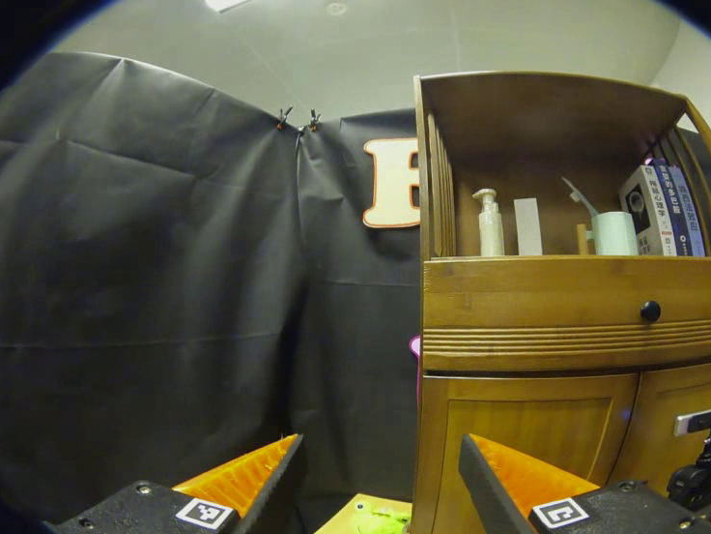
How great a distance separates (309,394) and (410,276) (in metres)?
0.402

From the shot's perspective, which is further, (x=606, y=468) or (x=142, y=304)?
(x=142, y=304)

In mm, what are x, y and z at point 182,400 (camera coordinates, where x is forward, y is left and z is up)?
(420, 302, -243)

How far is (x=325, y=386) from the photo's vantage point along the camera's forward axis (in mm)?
700

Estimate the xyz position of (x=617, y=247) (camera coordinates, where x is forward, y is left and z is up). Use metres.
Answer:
(0.332, -0.379, 0.046)

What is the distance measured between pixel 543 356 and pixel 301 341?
545 mm

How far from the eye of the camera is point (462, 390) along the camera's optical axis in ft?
0.979

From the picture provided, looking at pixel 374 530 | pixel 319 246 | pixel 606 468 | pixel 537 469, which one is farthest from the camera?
pixel 319 246

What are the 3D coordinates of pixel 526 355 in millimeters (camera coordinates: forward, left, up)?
(272, -177, -101)

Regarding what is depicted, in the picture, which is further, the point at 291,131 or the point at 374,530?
the point at 291,131

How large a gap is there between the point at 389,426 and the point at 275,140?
895mm

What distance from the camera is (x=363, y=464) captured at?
2.217 ft

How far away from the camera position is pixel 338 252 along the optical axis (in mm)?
776

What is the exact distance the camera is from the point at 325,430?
0.666 metres

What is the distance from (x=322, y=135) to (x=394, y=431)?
3.188 ft

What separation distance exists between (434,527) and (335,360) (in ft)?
1.645

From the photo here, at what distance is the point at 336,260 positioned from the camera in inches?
30.42

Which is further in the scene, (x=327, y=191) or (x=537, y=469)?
(x=327, y=191)

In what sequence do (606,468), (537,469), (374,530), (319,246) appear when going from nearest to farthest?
(537,469) < (606,468) < (374,530) < (319,246)

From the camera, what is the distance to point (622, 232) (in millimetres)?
328

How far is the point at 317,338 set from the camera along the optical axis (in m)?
0.724

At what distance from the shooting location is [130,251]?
41.4 centimetres

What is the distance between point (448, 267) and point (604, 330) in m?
0.191
